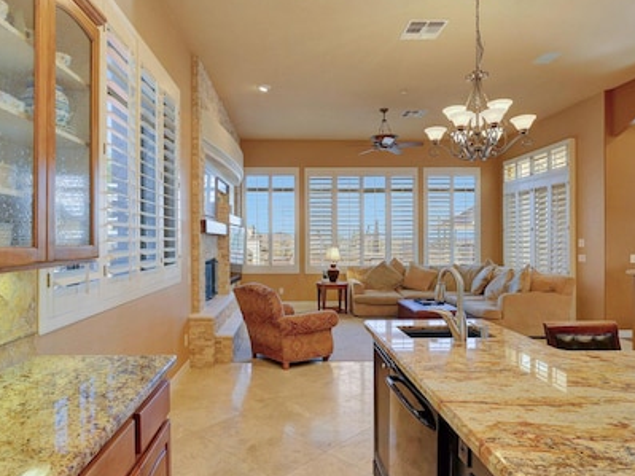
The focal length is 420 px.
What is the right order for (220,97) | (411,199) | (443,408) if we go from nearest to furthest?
(443,408) < (220,97) < (411,199)

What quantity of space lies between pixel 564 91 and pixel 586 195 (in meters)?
1.51

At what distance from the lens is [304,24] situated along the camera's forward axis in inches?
157

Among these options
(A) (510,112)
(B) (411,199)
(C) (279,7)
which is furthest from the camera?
(B) (411,199)

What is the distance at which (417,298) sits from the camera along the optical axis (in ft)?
23.4

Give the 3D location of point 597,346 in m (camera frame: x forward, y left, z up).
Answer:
(2.25, -1.42, -0.56)

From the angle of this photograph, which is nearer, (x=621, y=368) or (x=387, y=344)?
(x=621, y=368)

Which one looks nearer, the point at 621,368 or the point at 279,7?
the point at 621,368

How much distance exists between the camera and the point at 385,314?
7.21 metres

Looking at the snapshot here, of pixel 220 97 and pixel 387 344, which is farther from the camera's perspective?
pixel 220 97

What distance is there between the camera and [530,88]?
19.3 feet

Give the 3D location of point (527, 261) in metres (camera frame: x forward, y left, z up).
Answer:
(7.66, -3.66, -0.42)

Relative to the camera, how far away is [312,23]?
3.95 meters

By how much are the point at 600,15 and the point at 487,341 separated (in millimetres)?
3720

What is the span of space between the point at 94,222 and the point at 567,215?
684 cm

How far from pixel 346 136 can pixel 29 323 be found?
7.07 m

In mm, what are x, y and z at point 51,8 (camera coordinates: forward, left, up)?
(1345, 871, 748)

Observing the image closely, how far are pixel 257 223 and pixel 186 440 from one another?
569cm

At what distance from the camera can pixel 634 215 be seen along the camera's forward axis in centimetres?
609

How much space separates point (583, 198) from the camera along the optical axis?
6.42 meters

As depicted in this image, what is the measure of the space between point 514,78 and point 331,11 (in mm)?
2934

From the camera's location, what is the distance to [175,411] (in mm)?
3232

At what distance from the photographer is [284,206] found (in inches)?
327
